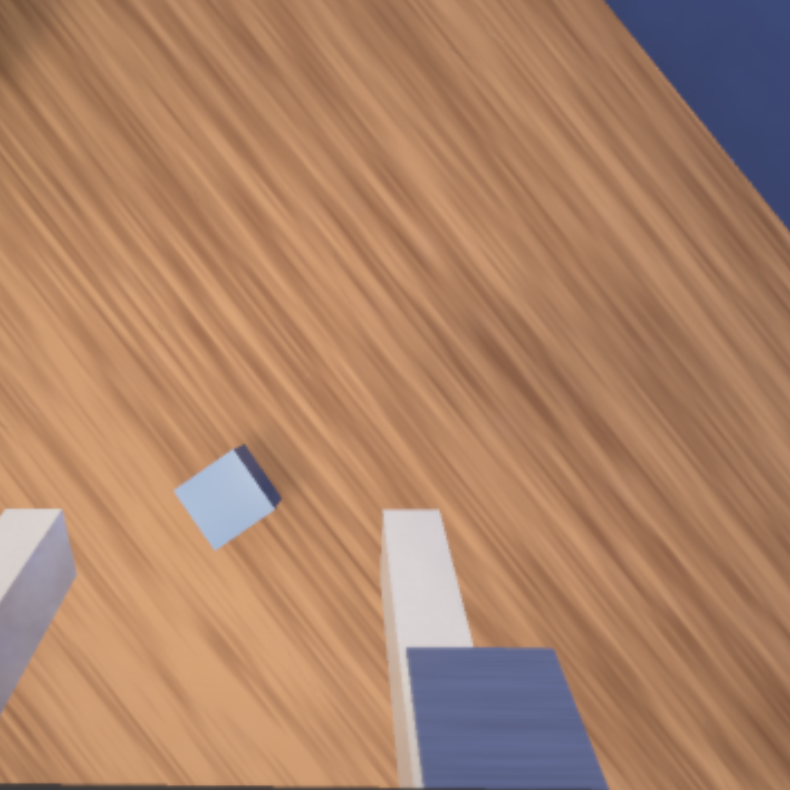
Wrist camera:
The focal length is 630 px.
The cube is located 15.1 cm from the end effector's fingertips.
Distance from the claw tips to the spot at (427, 340) is estimated at 19.8 cm.
From the wrist cam's viewpoint, getting the tool on the spot at (721, 248) means going up.
To grasp the spot at (721, 248), the jaws have to slide right.
From the lens, the spot at (721, 248) is about 29.8 cm away.
